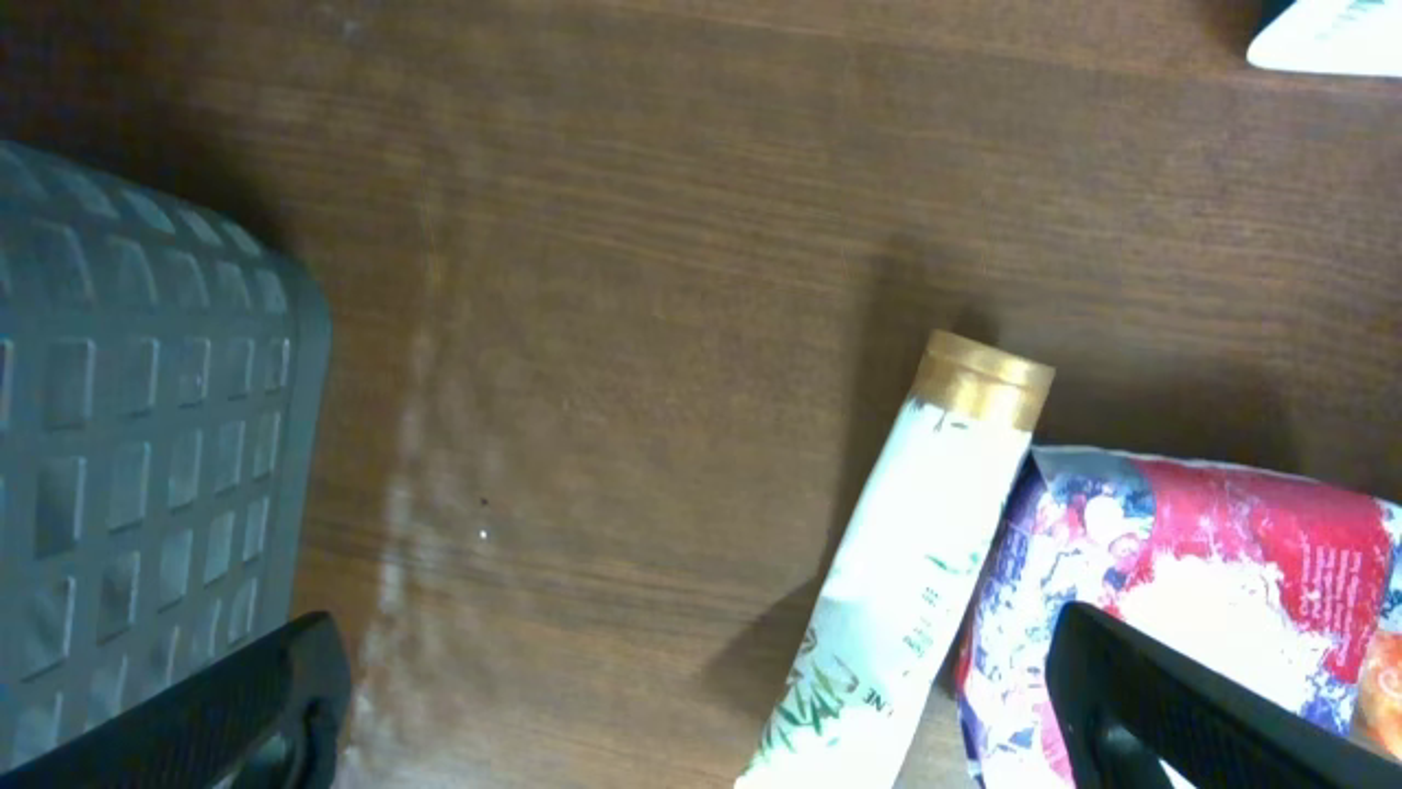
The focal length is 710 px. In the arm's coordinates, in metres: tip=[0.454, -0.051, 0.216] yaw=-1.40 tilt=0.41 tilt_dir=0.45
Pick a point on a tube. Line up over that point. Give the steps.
Tube: at (899, 588)
Going straight down, the gripper lands at: (762, 443)
Offset right in the picture: about 0.055 m
Offset up in the picture: about -0.052 m
Picture right, in the arm's axes = (cos(yaw), sin(yaw)) = (cos(-1.40), sin(-1.40)) = (0.170, -0.985)
Picture up, in the arm's axes = (-sin(yaw), cos(yaw)) = (0.985, 0.170)
Move = offset right * picture right + offset up * picture up = 0.055 * (0.170, -0.985) + (-0.052) * (0.985, 0.170) = (-0.042, -0.063) m
New position = tip + move = (0.454, -0.051) + (-0.042, -0.063) = (0.412, -0.114) m
Distance to move = sqrt((-0.042)^2 + (-0.063)^2) = 0.076 m
Already lined up (within 0.02 m)? 0.076 >= 0.02, so no
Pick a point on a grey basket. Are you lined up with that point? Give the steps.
Grey basket: at (163, 318)
Going straight down, the gripper lands at: (762, 443)
Offset right in the picture: about -0.183 m
Offset up in the picture: about 0.049 m
Picture right, in the arm's axes = (cos(yaw), sin(yaw)) = (cos(-1.40), sin(-1.40)) = (0.170, -0.985)
Picture up, in the arm's axes = (-sin(yaw), cos(yaw)) = (0.985, 0.170)
Move = offset right * picture right + offset up * picture up = -0.183 * (0.170, -0.985) + 0.049 * (0.985, 0.170) = (0.017, 0.189) m
New position = tip + move = (0.454, -0.051) + (0.017, 0.189) = (0.471, 0.138) m
Distance to move = sqrt(0.017^2 + 0.189^2) = 0.190 m
Lined up (within 0.02 m)? 0.190 >= 0.02, so no
